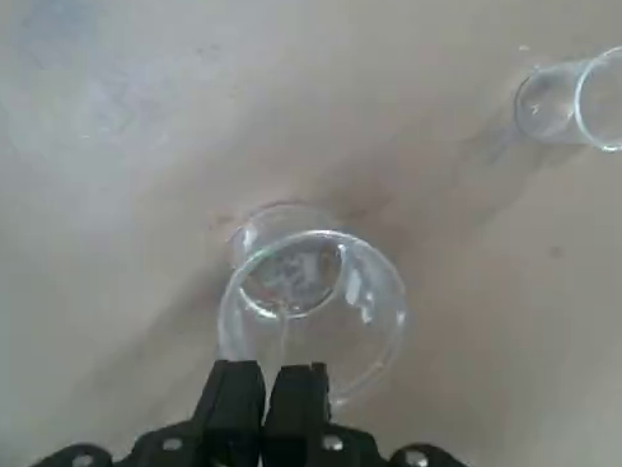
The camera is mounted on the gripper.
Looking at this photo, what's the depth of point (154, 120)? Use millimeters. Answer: 268mm
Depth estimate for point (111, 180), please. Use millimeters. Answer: 271mm
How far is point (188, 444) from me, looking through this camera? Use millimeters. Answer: 100mm
